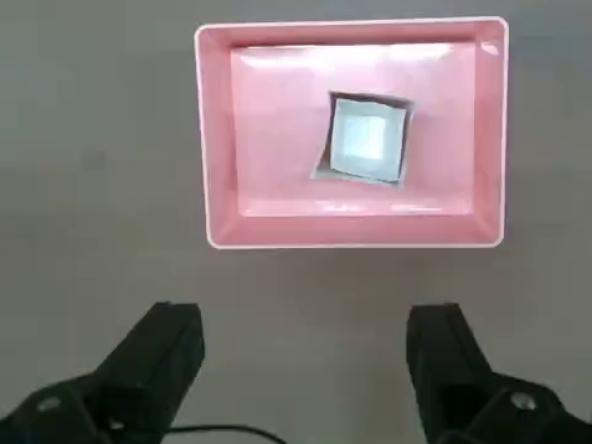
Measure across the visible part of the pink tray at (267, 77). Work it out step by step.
Real span ≈ 32.1 cm
Opposite edges: (202, 133), (505, 131)
Span in pixels = √((505 - 202)² + (133 - 131)²) = 303 px
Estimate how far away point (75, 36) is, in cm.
60.1
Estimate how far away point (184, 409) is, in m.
0.675
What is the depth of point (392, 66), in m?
0.587
